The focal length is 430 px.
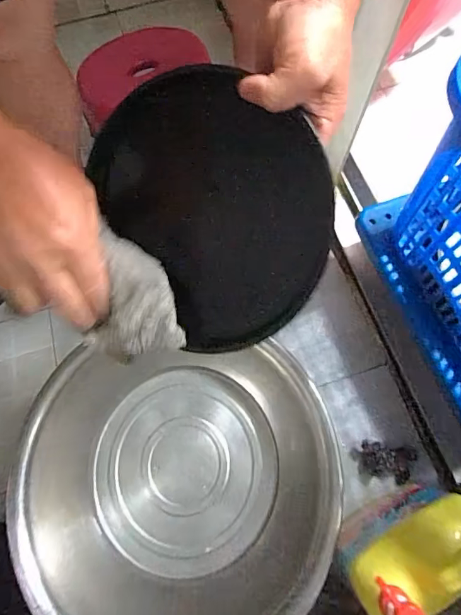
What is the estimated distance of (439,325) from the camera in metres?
0.655

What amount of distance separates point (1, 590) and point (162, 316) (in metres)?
0.599

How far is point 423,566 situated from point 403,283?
0.352 meters

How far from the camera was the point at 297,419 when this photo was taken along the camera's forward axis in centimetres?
71.8

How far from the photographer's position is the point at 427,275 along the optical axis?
643 millimetres

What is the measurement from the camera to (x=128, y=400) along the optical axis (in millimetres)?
807

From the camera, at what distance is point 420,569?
537mm

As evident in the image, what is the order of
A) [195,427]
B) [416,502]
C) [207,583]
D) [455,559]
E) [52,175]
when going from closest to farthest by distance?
[52,175]
[455,559]
[416,502]
[207,583]
[195,427]

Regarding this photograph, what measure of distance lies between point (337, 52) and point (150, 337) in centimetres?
26.1

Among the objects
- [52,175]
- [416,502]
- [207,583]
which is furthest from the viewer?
[207,583]

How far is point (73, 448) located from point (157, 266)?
19.55 inches

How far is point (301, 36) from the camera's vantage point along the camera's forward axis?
27.0cm

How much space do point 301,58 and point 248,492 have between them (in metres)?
0.679

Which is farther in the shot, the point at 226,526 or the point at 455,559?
the point at 226,526

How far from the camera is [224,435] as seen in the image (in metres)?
0.802

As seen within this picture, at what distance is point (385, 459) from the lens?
2.499 feet

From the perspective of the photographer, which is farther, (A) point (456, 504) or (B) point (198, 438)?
(B) point (198, 438)

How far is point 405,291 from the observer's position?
2.237ft

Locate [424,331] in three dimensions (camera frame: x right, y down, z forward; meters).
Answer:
(0.289, 0.028, 0.672)

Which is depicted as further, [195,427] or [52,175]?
[195,427]

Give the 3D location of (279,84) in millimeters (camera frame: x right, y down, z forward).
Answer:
(34, -155, 278)

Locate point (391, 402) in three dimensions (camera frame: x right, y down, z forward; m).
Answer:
(0.280, 0.153, 0.804)

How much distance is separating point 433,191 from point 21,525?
694 millimetres
